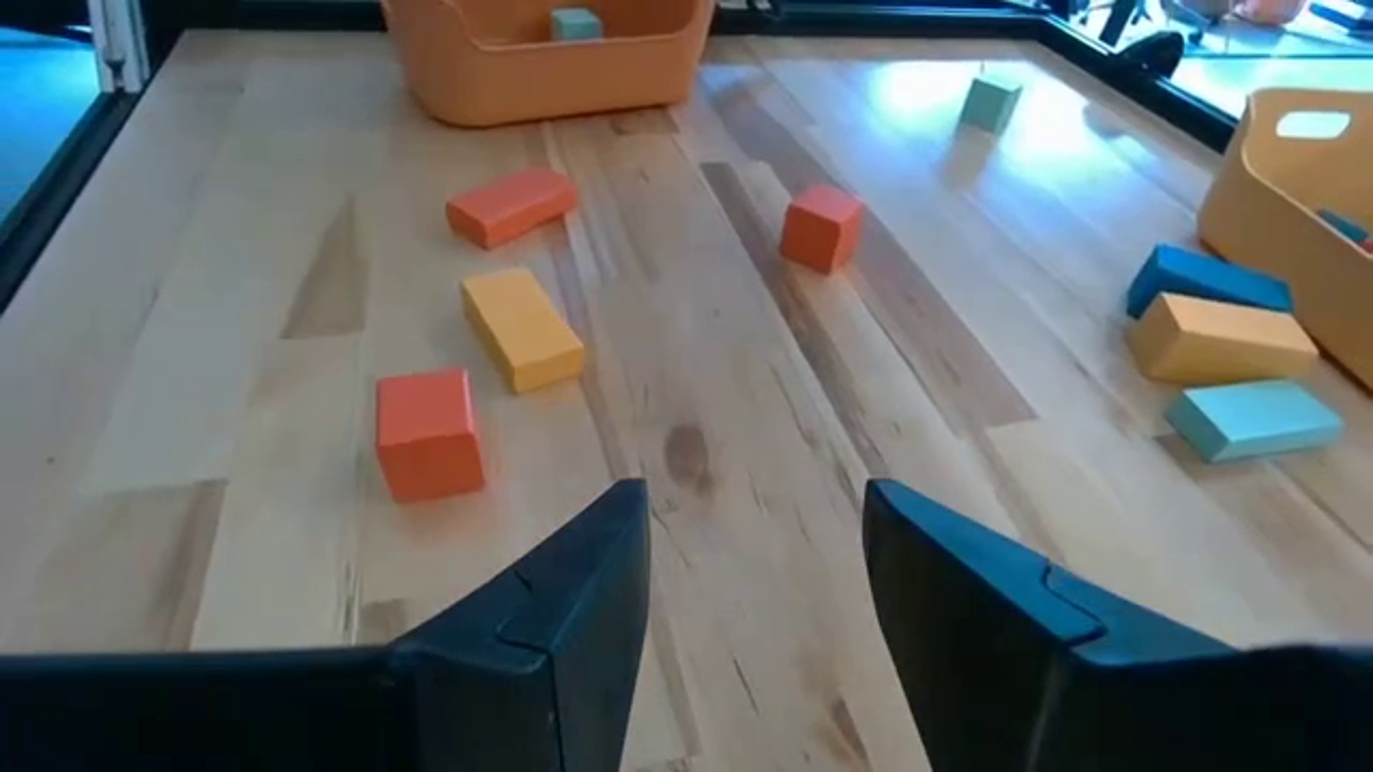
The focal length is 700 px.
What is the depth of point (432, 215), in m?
0.354
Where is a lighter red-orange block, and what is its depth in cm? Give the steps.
Location: (526, 200)
Edge pixels: (453, 229), (572, 184)
Span in pixels = √((572 - 453)² + (229 - 184)²) = 127 px
Actual span ≈ 6.4 cm
Distance from the camera = focal length · actual span / span in pixels = 700 · 6.4 / 127 = 35.3 cm
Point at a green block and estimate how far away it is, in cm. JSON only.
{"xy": [994, 95], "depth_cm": 49.3}
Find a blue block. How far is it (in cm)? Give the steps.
Location: (1241, 419)
Edge pixels: (1177, 428), (1331, 411)
Span in pixels = √((1331 - 1177)² + (428 - 411)²) = 155 px
Actual span ≈ 6.5 cm
Distance from the camera = focal length · actual span / span in pixels = 700 · 6.5 / 155 = 29.4 cm
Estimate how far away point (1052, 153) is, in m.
0.490
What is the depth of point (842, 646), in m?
0.212
